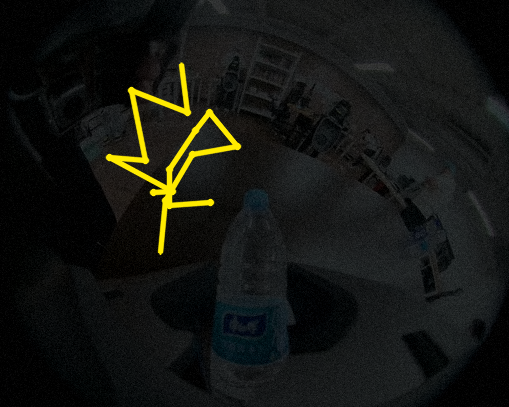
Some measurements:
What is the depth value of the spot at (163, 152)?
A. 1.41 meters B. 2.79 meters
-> A
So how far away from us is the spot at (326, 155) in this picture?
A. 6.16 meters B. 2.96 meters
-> B
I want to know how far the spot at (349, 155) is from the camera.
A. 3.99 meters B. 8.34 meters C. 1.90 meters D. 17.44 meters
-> A
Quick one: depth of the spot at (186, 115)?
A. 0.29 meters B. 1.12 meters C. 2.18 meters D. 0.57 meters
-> C
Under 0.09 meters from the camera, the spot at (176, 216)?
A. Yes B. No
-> B
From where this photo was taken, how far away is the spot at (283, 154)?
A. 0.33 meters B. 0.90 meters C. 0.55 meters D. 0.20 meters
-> A
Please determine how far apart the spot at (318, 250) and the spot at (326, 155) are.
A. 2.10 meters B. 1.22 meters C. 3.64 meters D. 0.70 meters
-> C
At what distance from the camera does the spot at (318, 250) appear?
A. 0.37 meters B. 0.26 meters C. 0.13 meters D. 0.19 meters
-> D
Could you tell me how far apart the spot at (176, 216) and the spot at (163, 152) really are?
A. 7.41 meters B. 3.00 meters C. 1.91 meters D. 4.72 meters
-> C
